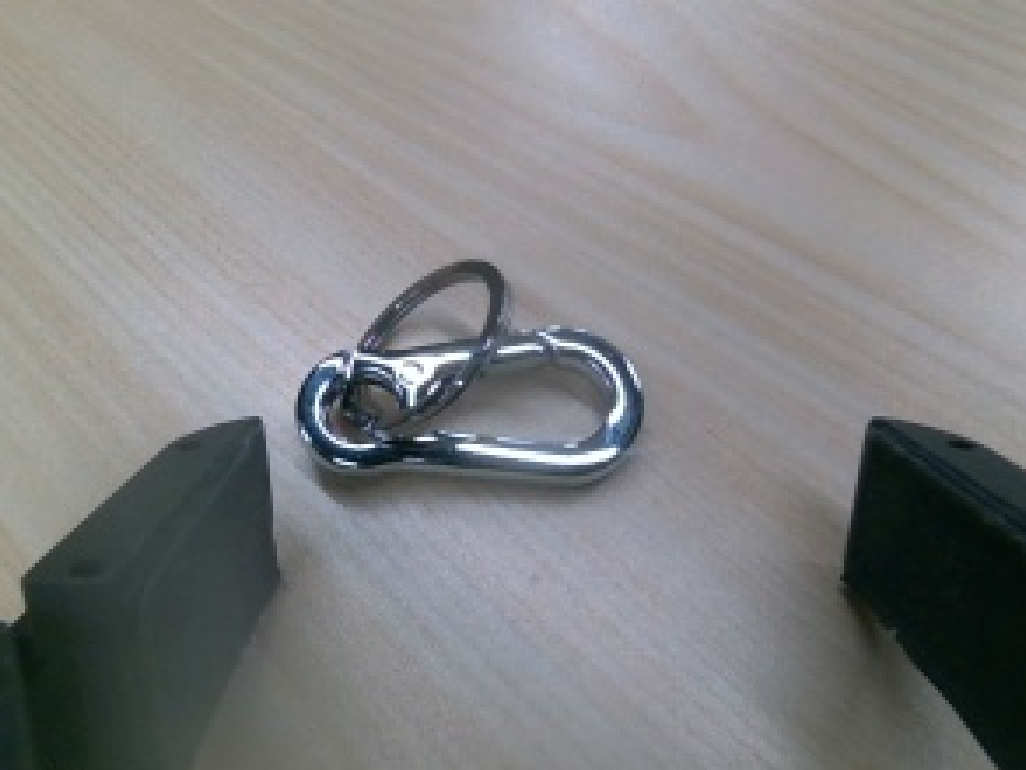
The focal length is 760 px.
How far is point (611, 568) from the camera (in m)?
0.104
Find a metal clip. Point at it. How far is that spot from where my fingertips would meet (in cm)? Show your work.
Where the fingertips would meet: at (552, 463), depth ≈ 11.2 cm
Metal clip: at (362, 442), depth ≈ 10.9 cm
Ahead = object depth - fingertip depth = 10.9 - 11.2 = -0.3 cm
Right of the fingertips ≈ -2.7 cm
Down from the fingertips ≈ -0.3 cm
Distance = √(ahead² + right² + down²) = √((-0.3)² + (-2.7)² + (-0.3)²) = 2.7 cm
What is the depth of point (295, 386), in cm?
11.9
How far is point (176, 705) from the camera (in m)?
0.065
